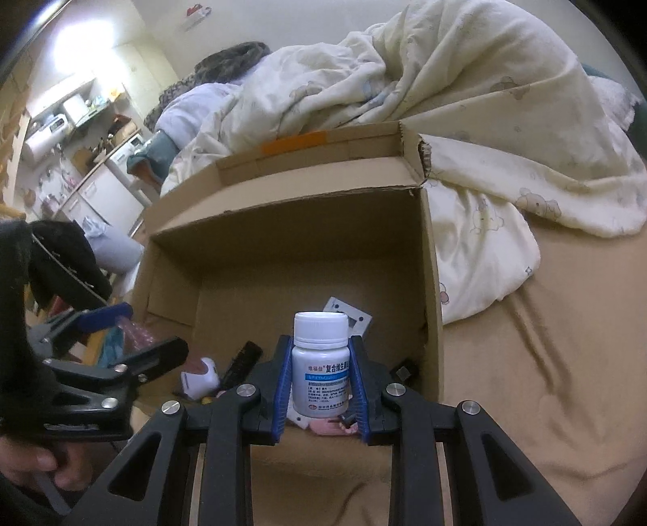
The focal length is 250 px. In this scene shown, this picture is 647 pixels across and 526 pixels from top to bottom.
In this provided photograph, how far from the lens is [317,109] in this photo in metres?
0.31

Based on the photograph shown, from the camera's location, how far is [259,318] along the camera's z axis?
273mm

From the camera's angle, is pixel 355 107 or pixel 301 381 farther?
pixel 355 107

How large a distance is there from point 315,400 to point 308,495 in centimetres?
15.9

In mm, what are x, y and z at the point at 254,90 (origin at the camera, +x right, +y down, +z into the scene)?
(-112, -315, 314)

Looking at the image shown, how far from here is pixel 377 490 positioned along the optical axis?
153 millimetres

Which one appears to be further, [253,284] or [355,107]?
[355,107]

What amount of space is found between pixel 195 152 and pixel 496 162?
18.53 inches

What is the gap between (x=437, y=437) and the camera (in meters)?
0.06

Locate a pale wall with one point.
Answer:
(282, 20)

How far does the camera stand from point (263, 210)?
0.631 ft

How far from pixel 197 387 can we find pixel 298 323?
21.3 cm

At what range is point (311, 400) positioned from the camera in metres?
0.10

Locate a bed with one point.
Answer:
[545, 364]

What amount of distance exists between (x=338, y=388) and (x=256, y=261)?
0.22 meters

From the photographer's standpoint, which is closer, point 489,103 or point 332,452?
point 332,452

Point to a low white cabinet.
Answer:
(108, 189)

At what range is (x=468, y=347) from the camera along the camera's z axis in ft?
0.66

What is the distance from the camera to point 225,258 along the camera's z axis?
28.4 centimetres

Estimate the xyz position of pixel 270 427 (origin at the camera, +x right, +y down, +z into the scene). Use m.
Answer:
(-0.015, 0.044, 0.064)
